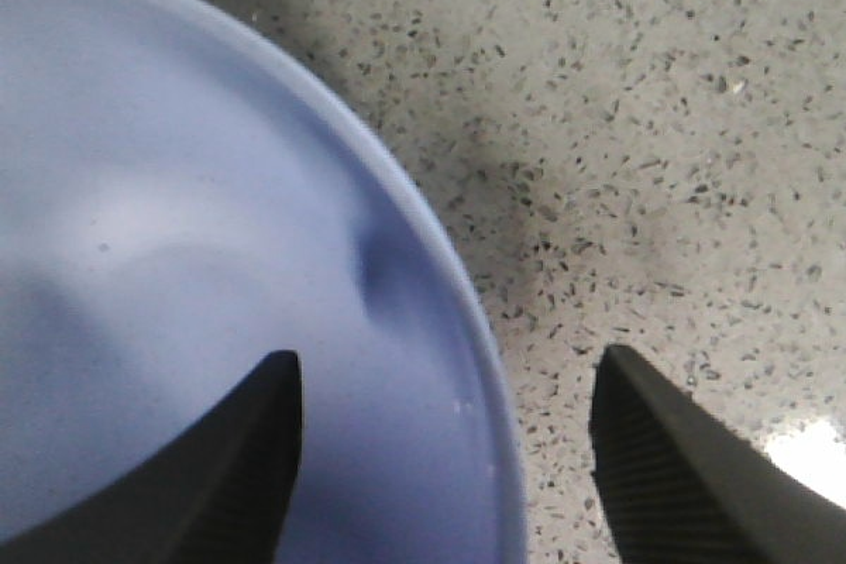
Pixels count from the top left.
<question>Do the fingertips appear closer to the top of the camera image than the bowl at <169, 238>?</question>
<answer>No.</answer>
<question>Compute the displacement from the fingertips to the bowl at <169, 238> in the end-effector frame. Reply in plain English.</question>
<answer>The hand-frame displacement from the fingertips to the bowl at <169, 238> is 6.5 centimeters to the left, 0.9 centimeters up and 4.8 centimeters forward.</answer>
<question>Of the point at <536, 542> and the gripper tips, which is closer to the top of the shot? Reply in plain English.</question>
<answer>The gripper tips are closer to the top edge than the point at <536, 542>.</answer>
